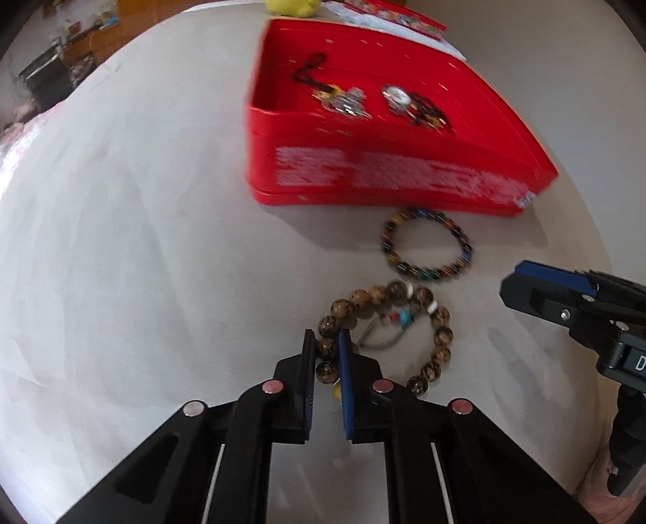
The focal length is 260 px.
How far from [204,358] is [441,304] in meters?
0.137

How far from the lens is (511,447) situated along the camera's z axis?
0.040m

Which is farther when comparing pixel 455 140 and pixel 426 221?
pixel 426 221

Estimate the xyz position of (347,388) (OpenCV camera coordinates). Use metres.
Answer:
(0.008, 0.041, 0.076)

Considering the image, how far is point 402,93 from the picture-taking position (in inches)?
8.93

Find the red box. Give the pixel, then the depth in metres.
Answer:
(368, 182), 0.145 metres

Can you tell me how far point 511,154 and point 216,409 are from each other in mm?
309

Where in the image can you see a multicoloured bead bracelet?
(465, 249)

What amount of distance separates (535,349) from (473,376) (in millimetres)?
77

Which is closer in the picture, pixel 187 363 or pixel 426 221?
pixel 187 363

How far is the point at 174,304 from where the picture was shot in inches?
4.67

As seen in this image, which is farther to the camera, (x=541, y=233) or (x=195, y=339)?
(x=541, y=233)

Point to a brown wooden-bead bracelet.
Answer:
(442,333)

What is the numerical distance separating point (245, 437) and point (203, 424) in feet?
0.051

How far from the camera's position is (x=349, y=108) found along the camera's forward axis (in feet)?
0.684

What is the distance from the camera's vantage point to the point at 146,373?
3.92 inches

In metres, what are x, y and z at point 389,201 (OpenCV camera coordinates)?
(0.044, -0.040, 0.165)

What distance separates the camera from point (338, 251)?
0.149 meters

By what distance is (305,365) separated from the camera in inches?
3.55

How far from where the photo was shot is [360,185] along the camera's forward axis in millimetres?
148
